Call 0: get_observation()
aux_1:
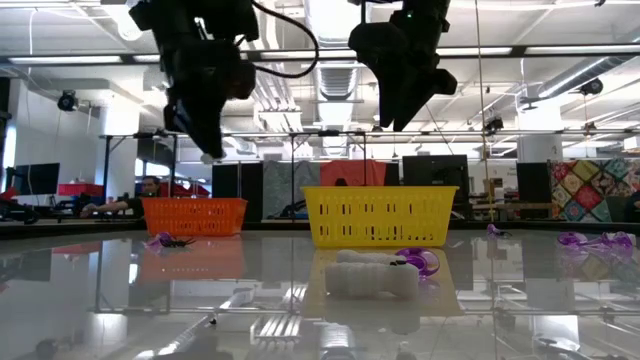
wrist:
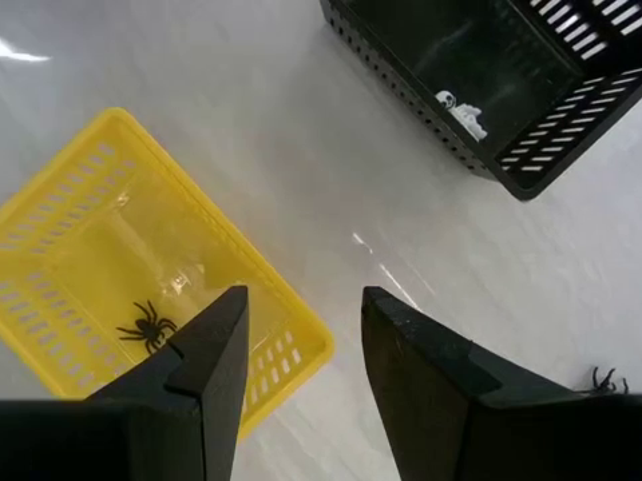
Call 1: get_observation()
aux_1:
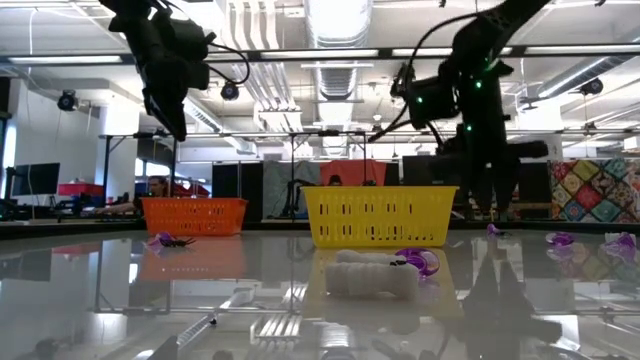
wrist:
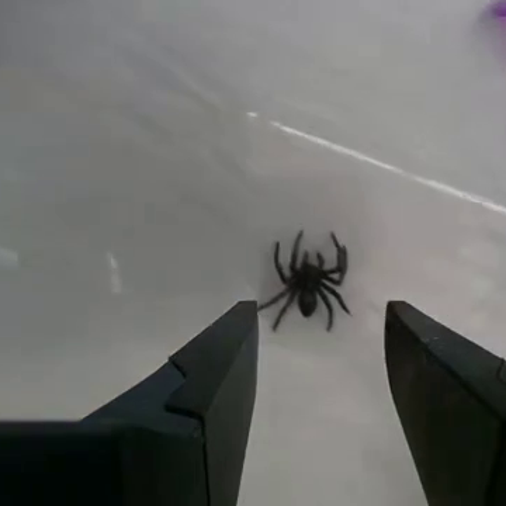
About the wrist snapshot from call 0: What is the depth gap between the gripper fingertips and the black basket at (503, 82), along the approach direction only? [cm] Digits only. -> 17
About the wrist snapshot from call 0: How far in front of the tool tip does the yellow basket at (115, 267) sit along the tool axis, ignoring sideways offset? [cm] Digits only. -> 13
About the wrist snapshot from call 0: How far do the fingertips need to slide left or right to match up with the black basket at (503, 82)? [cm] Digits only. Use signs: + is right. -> 12
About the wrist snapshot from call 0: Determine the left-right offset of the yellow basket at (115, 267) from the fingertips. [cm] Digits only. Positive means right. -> -10
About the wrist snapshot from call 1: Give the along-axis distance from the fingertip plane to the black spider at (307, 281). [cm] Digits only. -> 4
